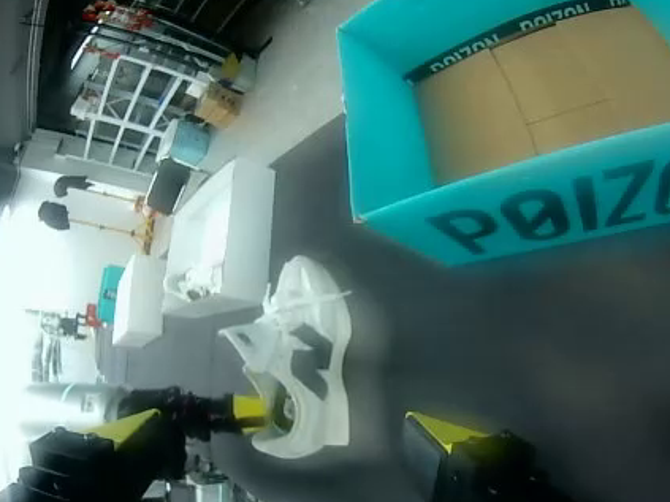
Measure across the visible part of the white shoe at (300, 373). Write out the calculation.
True size ~ 22.7 cm
Edges: (275, 287), (322, 445)
Size in the image = sqrt((322 - 275)**2 + (445 - 287)**2) = 165 px
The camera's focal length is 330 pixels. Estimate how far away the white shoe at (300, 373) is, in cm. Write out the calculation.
Depth = focal length * true size / size in the image = 330 * 22.7 / 165 = 45.4 cm
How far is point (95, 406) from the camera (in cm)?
36.4
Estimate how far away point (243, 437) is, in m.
0.633
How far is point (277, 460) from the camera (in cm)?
53.4
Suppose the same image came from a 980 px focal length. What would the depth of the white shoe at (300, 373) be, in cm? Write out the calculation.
Depth = focal length * true size / size in the image = 980 * 22.7 / 165 = 134.8 cm
